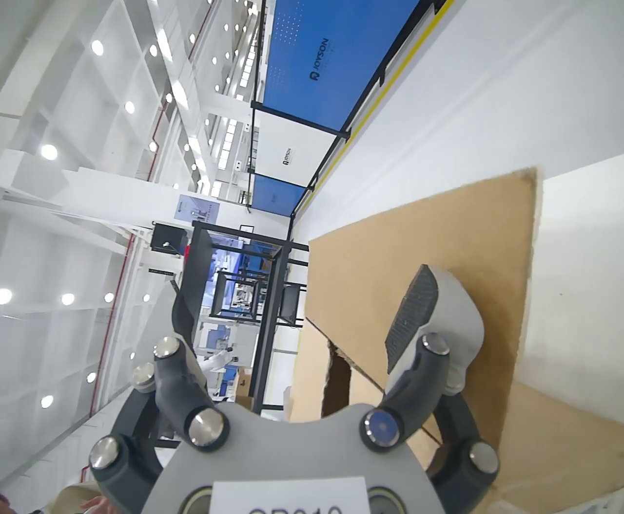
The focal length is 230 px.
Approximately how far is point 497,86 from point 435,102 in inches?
17.89

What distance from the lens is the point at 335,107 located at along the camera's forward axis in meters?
2.473

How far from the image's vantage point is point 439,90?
131.4 centimetres

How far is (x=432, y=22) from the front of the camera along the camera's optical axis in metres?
1.483

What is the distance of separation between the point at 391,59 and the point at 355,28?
1.392 feet

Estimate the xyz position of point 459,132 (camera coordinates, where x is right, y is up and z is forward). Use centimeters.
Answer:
(79.0, 64.6, 111.9)

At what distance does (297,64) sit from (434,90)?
1.326 meters

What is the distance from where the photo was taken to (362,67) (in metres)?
2.007

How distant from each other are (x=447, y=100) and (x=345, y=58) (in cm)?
120.2

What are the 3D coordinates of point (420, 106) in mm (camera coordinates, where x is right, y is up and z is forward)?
(782, 1027, 1483)

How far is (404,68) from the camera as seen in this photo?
1.757 m

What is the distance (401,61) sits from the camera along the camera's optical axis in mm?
1826

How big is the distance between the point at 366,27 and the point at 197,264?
216.0 centimetres

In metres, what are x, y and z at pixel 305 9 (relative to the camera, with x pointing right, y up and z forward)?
(0.029, 1.878, 1.596)

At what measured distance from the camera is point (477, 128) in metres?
1.015

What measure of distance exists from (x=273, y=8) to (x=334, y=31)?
1.605 ft

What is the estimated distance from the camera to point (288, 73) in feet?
7.039

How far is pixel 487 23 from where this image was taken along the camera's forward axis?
1005 mm
